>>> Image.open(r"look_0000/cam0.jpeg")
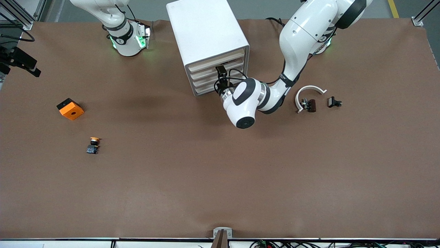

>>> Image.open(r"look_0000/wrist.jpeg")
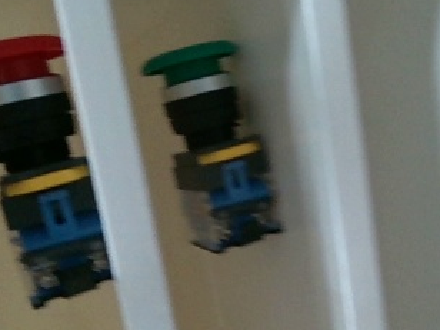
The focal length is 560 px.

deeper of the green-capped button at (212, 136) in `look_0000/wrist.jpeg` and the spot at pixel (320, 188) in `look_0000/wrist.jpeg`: the green-capped button at (212, 136) in `look_0000/wrist.jpeg`
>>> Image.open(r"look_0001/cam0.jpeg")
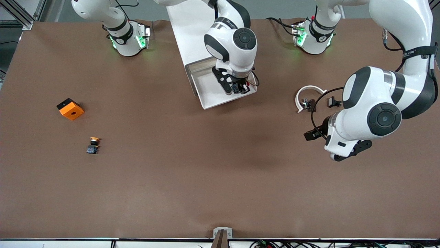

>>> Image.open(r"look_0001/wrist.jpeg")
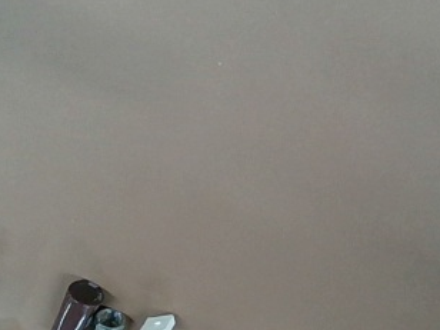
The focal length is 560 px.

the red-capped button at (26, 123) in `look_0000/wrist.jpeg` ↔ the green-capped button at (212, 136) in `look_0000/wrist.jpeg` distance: 7 centimetres
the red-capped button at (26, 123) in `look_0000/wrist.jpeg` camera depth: 17 centimetres
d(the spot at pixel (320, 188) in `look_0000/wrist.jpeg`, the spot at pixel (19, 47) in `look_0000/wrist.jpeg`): 10 centimetres
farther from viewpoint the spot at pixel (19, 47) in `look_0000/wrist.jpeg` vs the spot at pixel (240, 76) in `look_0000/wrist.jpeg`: the spot at pixel (240, 76) in `look_0000/wrist.jpeg`
